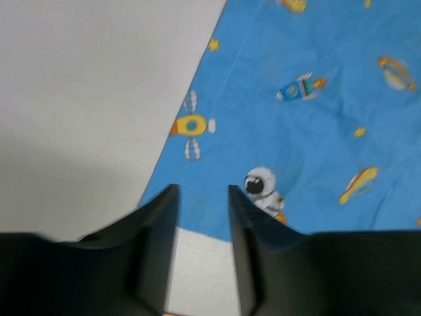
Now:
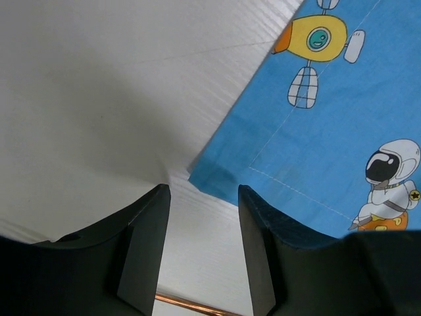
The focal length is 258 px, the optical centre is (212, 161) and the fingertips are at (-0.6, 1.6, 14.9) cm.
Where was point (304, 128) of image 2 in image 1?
[198, 170]
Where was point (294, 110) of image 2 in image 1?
[190, 162]
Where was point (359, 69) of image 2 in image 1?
[218, 135]
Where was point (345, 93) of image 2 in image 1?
[215, 148]
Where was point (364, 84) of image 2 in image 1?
[224, 142]
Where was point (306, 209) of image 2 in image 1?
[218, 219]
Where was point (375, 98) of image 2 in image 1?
[233, 148]
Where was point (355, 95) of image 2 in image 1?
[221, 148]
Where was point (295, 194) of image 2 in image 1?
[207, 210]
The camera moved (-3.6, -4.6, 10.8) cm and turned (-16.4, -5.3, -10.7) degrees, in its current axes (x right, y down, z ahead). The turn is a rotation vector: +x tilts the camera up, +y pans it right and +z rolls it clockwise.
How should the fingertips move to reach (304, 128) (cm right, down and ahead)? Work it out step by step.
In image 1: (198, 170)
Lens distortion: small
Corrected for the turn = (198, 170) rotated by (16.4, 5.3, 10.7) degrees = (227, 95)
Parallax in x = 227 - 304 = -77 px
Pixels from centre = 227 - 212 = 15 px
Depth = (focal length * move right - pixels from centre * move ahead) / parallax = (258 * (-3.6) - 15 * 10.8) / (-77) = (-928.8 - 162) / (-77) = -1090.8 / (-77) = 14.2 cm
Right of the camera = (x - centre x) * depth / focal length = (304 - 212) * 14.2 / 258 = 5.1 cm
Down from the camera = (y - centre y) * depth / focal length = (128 - 161) * 14.2 / 258 = -1.8 cm
From the fingertips = (right, down, depth) - fingertips = (5.1, -1.8, 14.2) - (-0.6, 1.6, 14.9) = (5.7, -3.4, -0.7) cm
If I closed now, would that point be between the fingertips? no
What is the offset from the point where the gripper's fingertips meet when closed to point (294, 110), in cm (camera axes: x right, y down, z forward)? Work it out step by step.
In image 1: (190, 162)
Lens distortion: small
Corrected for the turn = (190, 162) rotated by (16.4, 5.3, 10.7) degrees = (221, 85)
Parallax in x = 221 - 294 = -73 px
Pixels from centre = 221 - 212 = 9 px
Depth = (focal length * move right - pixels from centre * move ahead) / parallax = (258 * (-3.6) - 9 * 10.8) / (-73) = (-928.8 - 97.2) / (-73) = -1026 / (-73) = 14.1 cm
Right of the camera = (x - centre x) * depth / focal length = (294 - 212) * 14.1 / 258 = 4.5 cm
Down from the camera = (y - centre y) * depth / focal length = (110 - 161) * 14.1 / 258 = -2.8 cm
From the fingertips = (right, down, depth) - fingertips = (4.5, -2.8, 14.1) - (-0.6, 1.6, 14.9) = (5.1, -4.4, -0.8) cm
If I closed now, would that point be between the fingertips? no
